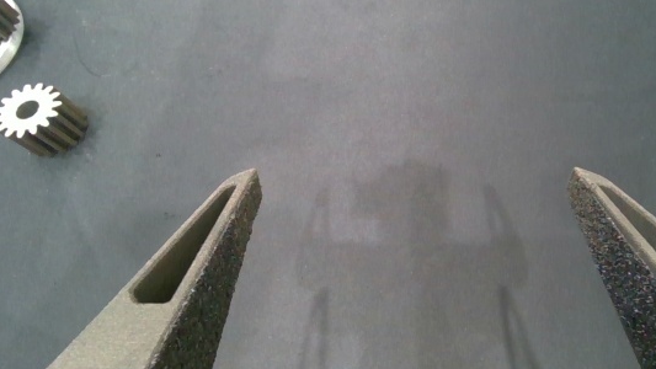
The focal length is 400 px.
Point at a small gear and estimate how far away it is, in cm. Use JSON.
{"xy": [42, 121], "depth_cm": 25.2}
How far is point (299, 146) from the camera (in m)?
0.27
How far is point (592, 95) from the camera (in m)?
0.28
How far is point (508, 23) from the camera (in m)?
0.30
